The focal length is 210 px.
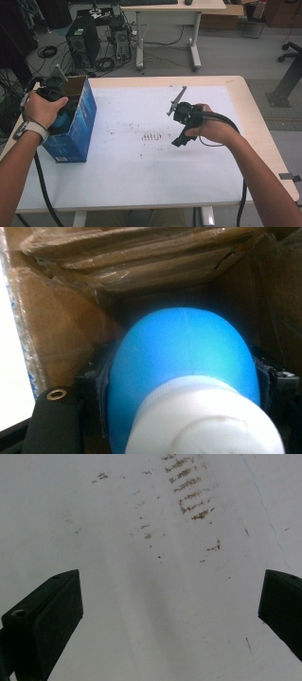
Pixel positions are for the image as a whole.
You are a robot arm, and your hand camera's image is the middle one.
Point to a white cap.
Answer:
(201, 415)

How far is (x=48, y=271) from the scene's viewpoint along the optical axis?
84mm

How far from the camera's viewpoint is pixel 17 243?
2.74 inches

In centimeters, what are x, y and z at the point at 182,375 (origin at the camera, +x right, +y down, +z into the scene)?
(1.1, 1.2, 7.1)

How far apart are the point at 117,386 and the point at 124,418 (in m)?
0.012

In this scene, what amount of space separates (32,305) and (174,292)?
0.162 m

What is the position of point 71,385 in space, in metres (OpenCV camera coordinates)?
(-0.028, 0.016, 0.073)

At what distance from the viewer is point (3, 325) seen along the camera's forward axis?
254mm

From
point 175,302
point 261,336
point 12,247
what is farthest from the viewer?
point 175,302

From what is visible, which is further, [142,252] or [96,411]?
[142,252]

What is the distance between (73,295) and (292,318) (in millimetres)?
100

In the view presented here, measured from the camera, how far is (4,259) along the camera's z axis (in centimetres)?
6.6

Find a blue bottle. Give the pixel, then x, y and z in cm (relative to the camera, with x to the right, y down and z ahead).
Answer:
[182, 355], at (1.2, 0.5, 7.4)

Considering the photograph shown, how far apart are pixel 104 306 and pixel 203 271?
0.073 m

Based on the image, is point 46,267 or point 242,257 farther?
point 242,257

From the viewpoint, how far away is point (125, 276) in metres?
0.129

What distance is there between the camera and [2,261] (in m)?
0.066

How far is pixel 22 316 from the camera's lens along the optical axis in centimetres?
6.7

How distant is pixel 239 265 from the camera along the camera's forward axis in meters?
0.128
